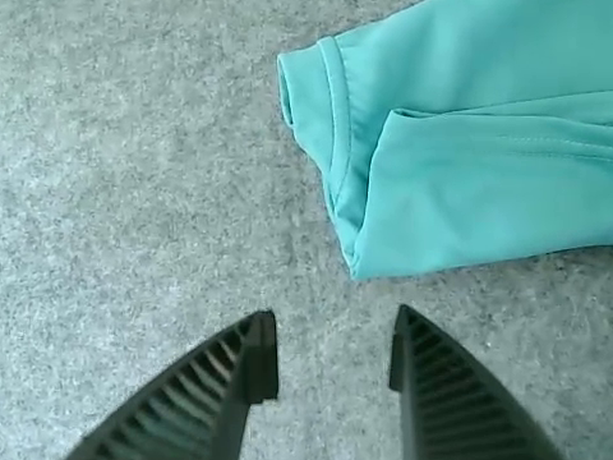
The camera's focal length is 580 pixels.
Question: Find how much deeper point (294, 330) is than point (515, 238) in this image.
Answer: ~1.5 inches

Question: How far are point (294, 330) and the teal shirt at (517, 145) from each other?
Answer: ~5.3 inches

Question: what depth is the teal shirt at (517, 145) at
Answer: ~9.9 inches

Question: does point (267, 122) sit closer to the lens than point (591, 306) does
Answer: no

Question: Can you tell how far point (175, 136) is from the camera?
Answer: ~12.2 inches

Question: Point (539, 116) — depth?
Answer: ~9.9 inches

Question: In this picture, how far from the camera is point (443, 42)?
Answer: ~10.1 inches

